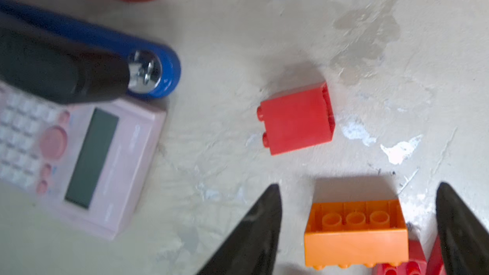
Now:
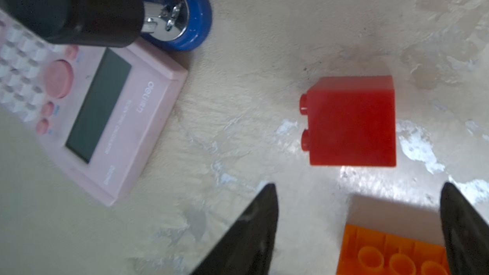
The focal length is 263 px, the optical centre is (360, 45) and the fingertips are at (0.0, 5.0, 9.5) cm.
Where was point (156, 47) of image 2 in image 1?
[137, 98]
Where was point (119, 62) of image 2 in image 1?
[107, 117]
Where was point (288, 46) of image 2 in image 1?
[245, 75]
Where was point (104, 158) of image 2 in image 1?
[102, 199]
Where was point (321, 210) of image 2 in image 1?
[291, 198]
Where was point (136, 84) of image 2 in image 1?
[125, 131]
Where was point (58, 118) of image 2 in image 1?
[55, 177]
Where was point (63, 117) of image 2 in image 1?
[61, 174]
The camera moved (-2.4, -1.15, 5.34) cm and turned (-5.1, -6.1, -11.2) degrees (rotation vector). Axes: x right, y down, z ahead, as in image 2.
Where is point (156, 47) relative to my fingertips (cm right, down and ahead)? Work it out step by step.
In image 1: (137, 98)
Lens distortion: small
With the camera's turn undone = (137, 98) rotated by (5.1, 6.1, 11.2) degrees = (179, 33)
Parallax in x = 179 − 156 = 23 px
Pixels from centre = 179 − 360 = -181 px
Depth = (focal length × move right − pixels from centre × move ahead) / parallax = (263 × (-2.4) − (-181) × 5.34) / 23 = (-631.2 − (-966.54)) / 23 = 335.34 / 23 = 14.6 cm
Right of the camera = (x − centre x) × depth / focal length = (156 − 360) × 14.6 / 263 = -11.3 cm
Down from the camera = (y − centre y) × depth / focal length = (47 − 45) × 14.6 / 263 = 0.1 cm
From the fingertips = (right, down, depth) − fingertips = (-11.3, 0.1, 14.6) − (0.0, 5.0, 9.5) = (-11.3, -4.9, 5.1) cm
Would the fingertips close on that exact spot? no
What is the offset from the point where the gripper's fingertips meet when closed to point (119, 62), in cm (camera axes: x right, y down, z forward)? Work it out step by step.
In image 1: (107, 117)
Lens distortion: small
With the camera's turn undone = (107, 117) rotated by (5.1, 6.1, 11.2) degrees = (153, 45)
Parallax in x = 153 − 119 = 34 px
Pixels from centre = 153 − 360 = -207 px
Depth = (focal length × move right − pixels from centre × move ahead) / parallax = (263 × (-2.4) − (-207) × 5.34) / 34 = (-631.2 − (-1105.38)) / 34 = 474.18 / 34 = 13.9 cm
Right of the camera = (x − centre x) × depth / focal length = (119 − 360) × 13.9 / 263 = -12.7 cm
Down from the camera = (y − centre y) × depth / focal length = (62 − 45) × 13.9 / 263 = 0.9 cm
From the fingertips = (right, down, depth) − fingertips = (-12.7, 0.9, 13.9) − (0.0, 5.0, 9.5) = (-12.7, -4.1, 4.4) cm
Would the fingertips close on that exact spot? no
